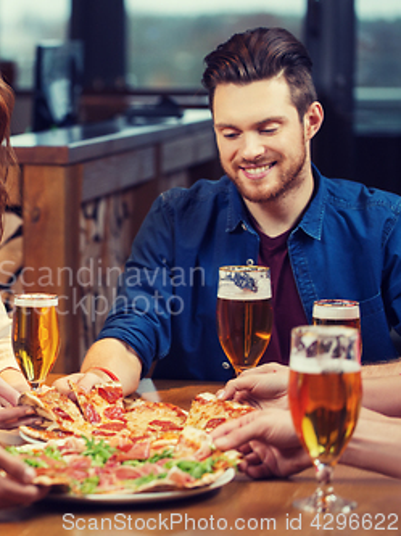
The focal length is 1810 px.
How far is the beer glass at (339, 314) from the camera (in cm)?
240.7
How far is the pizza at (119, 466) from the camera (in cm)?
218.8
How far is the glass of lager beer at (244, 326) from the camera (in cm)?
248.7
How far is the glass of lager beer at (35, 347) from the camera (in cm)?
248.1
